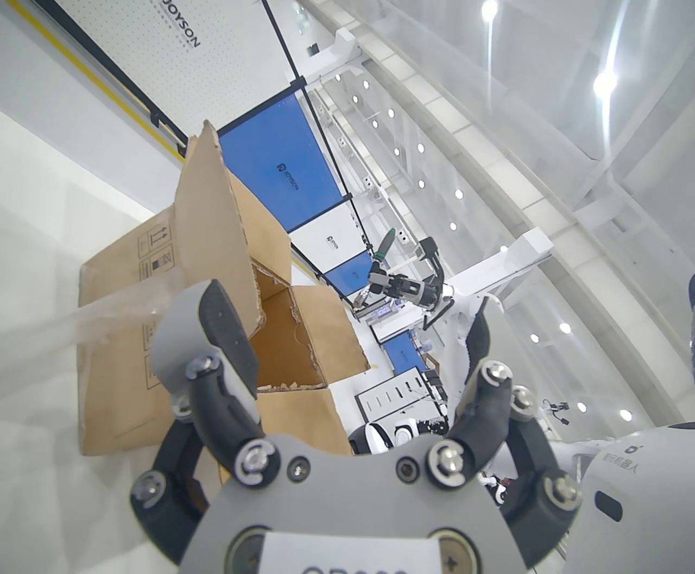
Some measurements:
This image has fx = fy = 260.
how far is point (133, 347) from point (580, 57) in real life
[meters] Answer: Roughly 6.145m.
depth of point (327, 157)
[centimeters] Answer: Roughly 270.5cm.
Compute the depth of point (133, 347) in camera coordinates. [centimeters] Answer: Roughly 25.3cm.
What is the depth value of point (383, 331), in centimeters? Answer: Roughly 680.2cm.
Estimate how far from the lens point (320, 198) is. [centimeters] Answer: Roughly 313.2cm.
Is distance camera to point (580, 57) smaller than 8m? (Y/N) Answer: Y.
